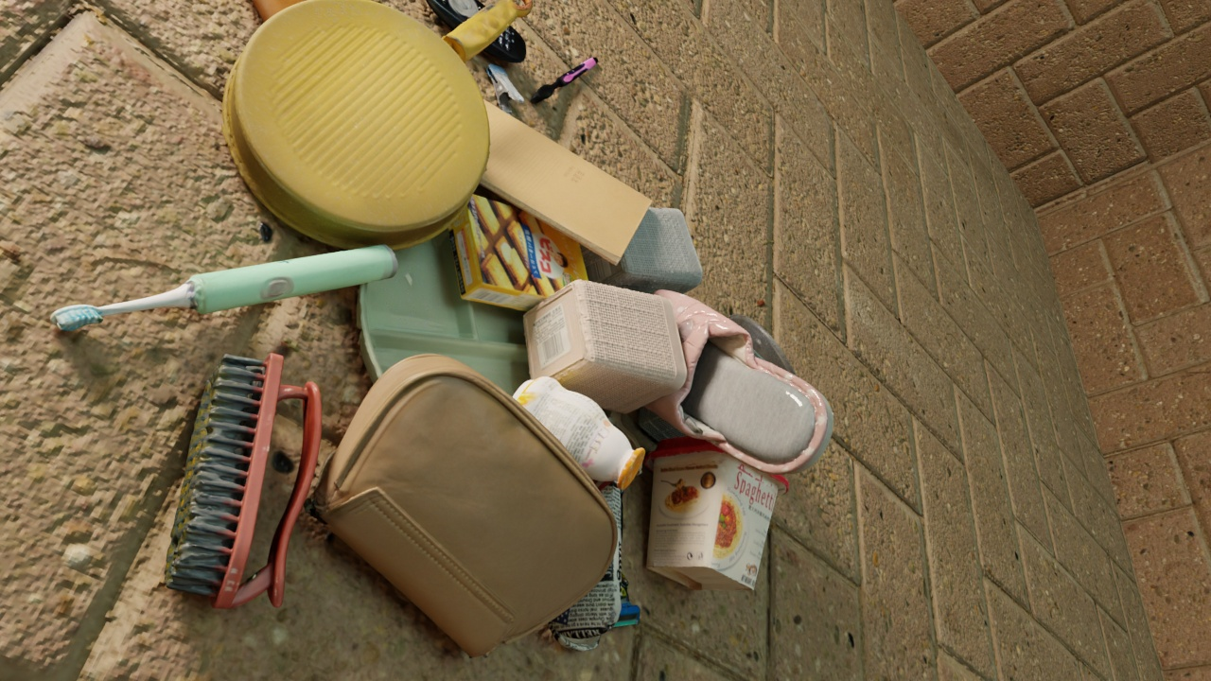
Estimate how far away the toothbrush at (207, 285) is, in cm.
56.6
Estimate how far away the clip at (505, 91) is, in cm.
89.5
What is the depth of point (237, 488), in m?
0.481
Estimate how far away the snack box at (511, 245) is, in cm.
76.1
